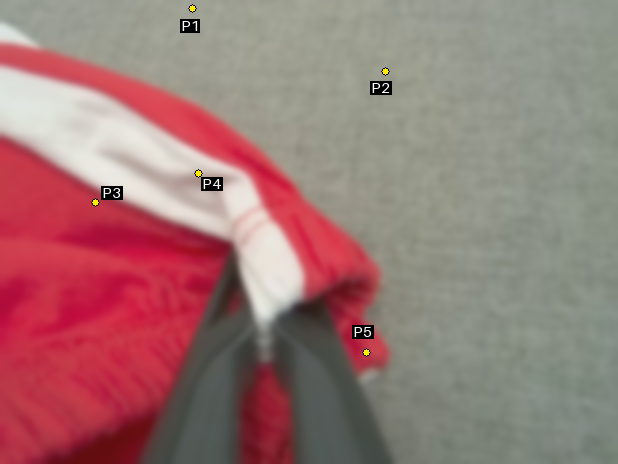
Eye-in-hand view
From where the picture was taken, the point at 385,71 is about 13.0 cm away.
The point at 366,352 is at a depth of 9.3 cm.
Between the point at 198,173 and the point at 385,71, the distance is 6.2 cm.
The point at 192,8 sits 15.1 cm from the camera.
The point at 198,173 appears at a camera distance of 10.4 cm.
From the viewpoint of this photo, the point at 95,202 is 11.0 cm away.
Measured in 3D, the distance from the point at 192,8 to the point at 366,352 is 12.6 cm.
